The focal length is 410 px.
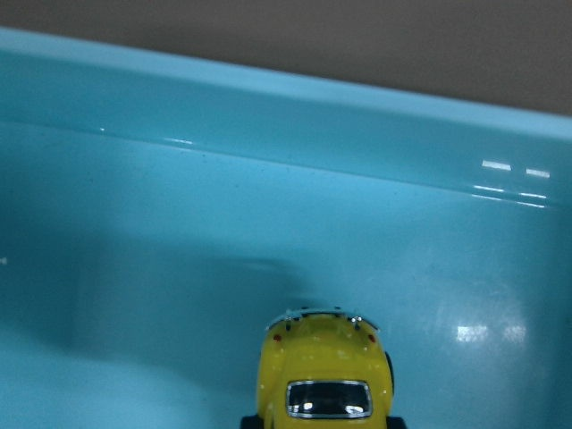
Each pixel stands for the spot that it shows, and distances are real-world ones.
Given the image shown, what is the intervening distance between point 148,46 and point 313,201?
102 mm

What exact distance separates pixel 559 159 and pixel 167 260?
158mm

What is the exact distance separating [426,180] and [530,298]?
7.2 centimetres

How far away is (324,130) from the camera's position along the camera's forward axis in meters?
0.145

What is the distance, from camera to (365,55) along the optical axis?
0.184 m

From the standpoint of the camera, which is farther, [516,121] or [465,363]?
[465,363]

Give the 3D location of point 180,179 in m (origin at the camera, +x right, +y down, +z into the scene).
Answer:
(-0.048, -0.015, 0.186)

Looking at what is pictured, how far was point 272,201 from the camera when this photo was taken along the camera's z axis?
185 millimetres

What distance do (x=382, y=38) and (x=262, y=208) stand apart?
3.66 inches

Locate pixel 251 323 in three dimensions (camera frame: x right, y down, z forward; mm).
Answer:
(-16, 50, 188)

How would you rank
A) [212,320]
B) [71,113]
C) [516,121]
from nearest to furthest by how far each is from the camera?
1. [516,121]
2. [71,113]
3. [212,320]

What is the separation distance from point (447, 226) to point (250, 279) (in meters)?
0.091

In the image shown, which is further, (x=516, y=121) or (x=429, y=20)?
(x=429, y=20)

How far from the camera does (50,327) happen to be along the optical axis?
18.9 centimetres

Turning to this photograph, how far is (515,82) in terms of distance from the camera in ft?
0.601

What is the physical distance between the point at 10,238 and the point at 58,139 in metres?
0.050

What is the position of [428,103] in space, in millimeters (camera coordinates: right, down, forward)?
(41, -31, 118)

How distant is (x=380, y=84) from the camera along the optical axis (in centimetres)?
18.4

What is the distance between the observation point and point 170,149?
7.28 inches

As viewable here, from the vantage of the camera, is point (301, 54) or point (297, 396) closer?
point (297, 396)

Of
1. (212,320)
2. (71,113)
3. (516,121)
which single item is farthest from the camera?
(212,320)

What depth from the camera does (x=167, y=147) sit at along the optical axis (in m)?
0.185

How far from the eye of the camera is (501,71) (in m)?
0.183
